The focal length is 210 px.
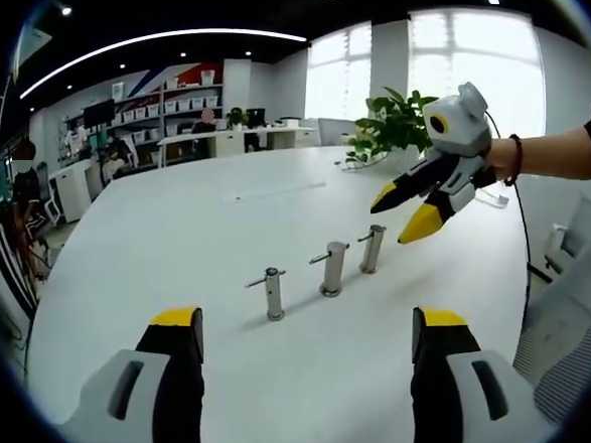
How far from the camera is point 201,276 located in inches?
10.25

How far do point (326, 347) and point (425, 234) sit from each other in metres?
0.147

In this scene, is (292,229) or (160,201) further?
(160,201)

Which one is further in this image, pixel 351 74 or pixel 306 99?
pixel 306 99

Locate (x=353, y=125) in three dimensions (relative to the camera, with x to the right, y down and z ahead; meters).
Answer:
(0.536, -0.890, 1.781)

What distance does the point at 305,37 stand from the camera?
3.249 meters

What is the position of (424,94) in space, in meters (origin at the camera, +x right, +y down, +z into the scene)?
(1.564, -1.555, 1.909)

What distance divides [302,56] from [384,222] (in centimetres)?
508.2

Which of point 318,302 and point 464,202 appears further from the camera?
point 318,302

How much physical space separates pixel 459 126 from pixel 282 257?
283 mm

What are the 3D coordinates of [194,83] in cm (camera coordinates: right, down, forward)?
(-258.0, -346.0, 410.3)

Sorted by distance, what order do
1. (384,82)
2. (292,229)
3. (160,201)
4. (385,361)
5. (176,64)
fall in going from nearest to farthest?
(385,361), (292,229), (160,201), (384,82), (176,64)

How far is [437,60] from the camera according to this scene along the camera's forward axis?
61.27 inches

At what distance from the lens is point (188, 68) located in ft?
12.774

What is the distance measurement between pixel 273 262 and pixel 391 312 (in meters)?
0.170

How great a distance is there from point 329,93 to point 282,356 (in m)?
4.252

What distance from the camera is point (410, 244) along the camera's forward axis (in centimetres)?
33.4

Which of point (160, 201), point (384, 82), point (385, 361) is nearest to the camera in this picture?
point (385, 361)

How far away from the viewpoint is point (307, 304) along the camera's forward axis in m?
0.228

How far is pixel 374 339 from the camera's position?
0.595 ft

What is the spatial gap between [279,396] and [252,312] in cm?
10.0

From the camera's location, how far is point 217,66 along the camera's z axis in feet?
13.777

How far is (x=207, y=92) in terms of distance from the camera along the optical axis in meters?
4.248
